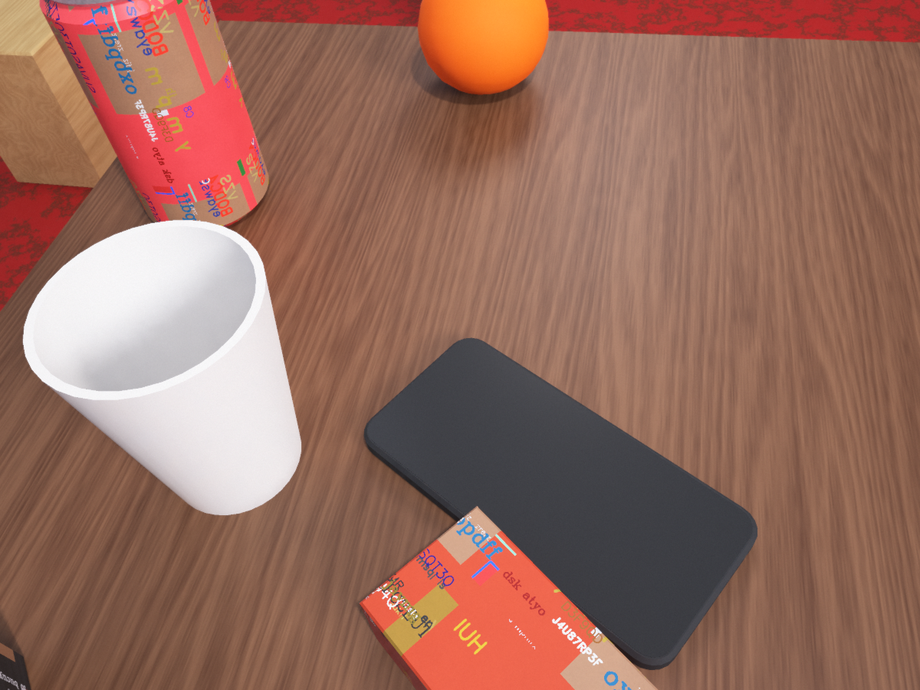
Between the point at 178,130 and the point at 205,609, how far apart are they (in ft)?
0.691

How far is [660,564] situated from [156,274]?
8.06 inches

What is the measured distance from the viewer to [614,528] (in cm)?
27.1

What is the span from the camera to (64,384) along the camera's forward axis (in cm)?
22.0

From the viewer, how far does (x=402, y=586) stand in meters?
0.236

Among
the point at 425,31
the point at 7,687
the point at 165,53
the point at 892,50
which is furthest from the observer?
the point at 892,50

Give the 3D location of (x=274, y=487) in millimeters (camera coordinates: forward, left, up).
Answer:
(295, 72, -56)

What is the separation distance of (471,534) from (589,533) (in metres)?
0.050

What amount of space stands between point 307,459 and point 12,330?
173mm

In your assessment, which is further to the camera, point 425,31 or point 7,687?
point 425,31

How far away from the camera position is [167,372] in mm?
297

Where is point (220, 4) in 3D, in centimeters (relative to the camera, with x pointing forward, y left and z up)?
(186.4, 58.7, 83.5)

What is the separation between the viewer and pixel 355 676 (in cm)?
25.4

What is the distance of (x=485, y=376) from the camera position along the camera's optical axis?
0.318 m

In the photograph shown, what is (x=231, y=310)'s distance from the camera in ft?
0.933

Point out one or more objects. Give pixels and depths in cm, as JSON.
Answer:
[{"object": "cup", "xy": [159, 333], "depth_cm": 28.7}]

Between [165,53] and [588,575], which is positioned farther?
[165,53]

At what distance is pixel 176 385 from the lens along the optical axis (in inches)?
8.55
